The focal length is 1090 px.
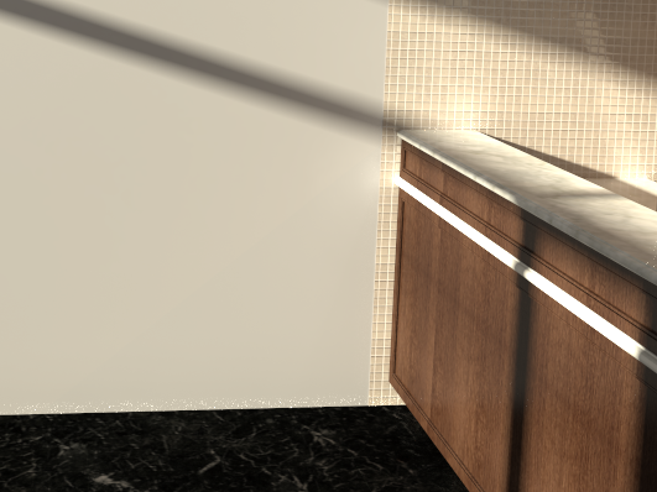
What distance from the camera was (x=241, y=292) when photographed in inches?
166

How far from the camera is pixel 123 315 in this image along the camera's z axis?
4140 millimetres

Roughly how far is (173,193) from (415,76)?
1016 mm

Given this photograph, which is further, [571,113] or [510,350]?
[571,113]

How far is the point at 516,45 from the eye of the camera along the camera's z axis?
166 inches

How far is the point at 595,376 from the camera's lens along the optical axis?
2.79m

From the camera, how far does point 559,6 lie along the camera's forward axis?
166 inches

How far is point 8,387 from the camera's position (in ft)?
13.5

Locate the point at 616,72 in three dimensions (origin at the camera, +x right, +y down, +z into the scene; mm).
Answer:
(1130, -682, 4339)

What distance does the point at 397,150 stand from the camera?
4214mm

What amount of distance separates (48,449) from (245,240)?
102cm

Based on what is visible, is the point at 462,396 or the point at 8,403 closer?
the point at 462,396

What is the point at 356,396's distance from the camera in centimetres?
444

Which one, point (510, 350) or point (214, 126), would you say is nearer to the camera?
point (510, 350)

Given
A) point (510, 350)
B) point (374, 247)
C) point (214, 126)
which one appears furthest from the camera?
point (374, 247)

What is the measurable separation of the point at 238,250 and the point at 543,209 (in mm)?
1501

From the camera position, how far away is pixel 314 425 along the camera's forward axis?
4.25 meters

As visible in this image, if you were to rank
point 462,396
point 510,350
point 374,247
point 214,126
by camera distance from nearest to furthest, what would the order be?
point 510,350
point 462,396
point 214,126
point 374,247

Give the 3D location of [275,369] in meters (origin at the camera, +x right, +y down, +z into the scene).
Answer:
(-0.21, 0.46, 4.33)

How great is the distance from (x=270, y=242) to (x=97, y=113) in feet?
2.70

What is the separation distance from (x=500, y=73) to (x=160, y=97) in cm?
131

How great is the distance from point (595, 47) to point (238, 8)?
1418mm

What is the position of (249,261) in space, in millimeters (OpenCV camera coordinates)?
(-301, 57, 4200)
